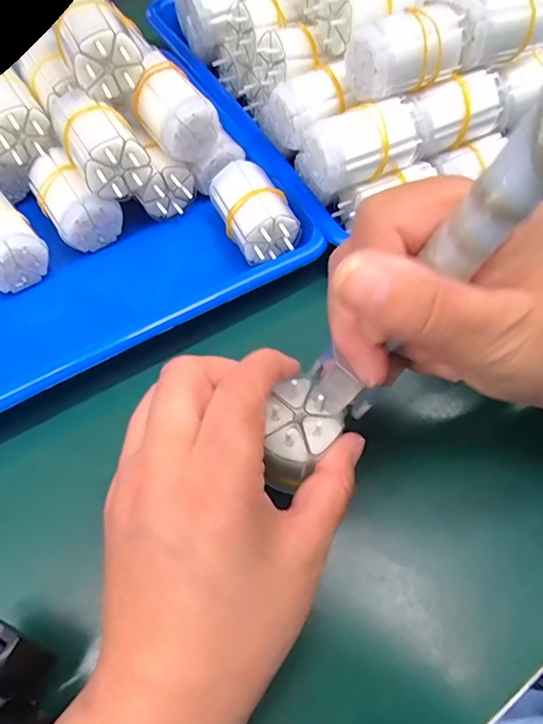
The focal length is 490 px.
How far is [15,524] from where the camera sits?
9.64 inches

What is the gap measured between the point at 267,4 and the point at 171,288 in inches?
8.11

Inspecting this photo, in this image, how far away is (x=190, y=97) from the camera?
0.913 ft

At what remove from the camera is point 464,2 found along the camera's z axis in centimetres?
28.5

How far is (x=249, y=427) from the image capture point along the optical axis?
16.9cm

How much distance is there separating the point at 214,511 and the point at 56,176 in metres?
0.240

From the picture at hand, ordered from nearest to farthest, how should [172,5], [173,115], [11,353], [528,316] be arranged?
1. [528,316]
2. [173,115]
3. [11,353]
4. [172,5]

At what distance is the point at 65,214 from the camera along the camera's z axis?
28.8 cm

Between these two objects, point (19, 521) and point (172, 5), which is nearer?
point (19, 521)

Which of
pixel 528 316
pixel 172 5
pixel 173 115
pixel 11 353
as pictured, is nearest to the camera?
pixel 528 316

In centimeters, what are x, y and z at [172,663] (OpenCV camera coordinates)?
(-3.0, 9.3, 15.1)

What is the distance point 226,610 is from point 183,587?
0.049 ft

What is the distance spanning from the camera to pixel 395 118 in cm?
28.6

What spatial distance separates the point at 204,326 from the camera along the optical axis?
0.307m

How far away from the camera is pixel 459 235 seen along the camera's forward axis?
0.138m

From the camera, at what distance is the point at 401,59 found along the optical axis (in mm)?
268

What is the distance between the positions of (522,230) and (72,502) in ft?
0.776

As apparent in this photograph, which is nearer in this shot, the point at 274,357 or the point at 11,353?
the point at 274,357

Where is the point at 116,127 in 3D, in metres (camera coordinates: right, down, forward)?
(-0.086, -0.130, 0.272)

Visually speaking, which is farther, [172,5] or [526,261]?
[172,5]

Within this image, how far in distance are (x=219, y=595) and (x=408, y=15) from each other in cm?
29.9

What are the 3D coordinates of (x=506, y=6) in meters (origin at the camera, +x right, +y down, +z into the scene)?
(0.144, -0.217, 0.299)

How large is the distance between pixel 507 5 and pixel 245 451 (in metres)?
0.320
